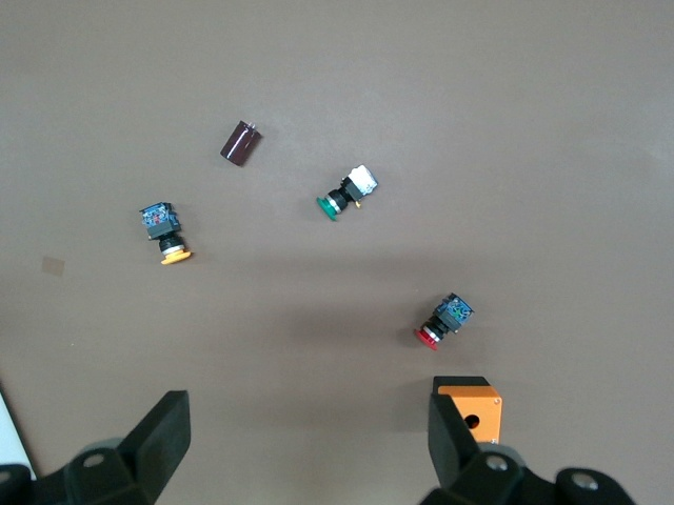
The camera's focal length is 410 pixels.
| farther object (pixel column 129, row 45 | pixel column 191, row 481) | pixel column 191, row 481 |
| viewer distance to the yellow button at column 164, row 233 (centimetres) | 53 |
| pixel column 192, row 211 camera distance (centimetres) | 55 |
| less depth (pixel column 492, row 473 vs pixel column 5, row 286) | pixel column 492, row 473 |
| lens-to-pixel column 565, row 329 distance (centimetres) | 58 |
| measured distance the yellow button at column 164, row 233 to pixel column 565, row 329 (centimetres) | 57 |
| pixel column 112, row 231 z distance from camera (centimetres) | 56 |
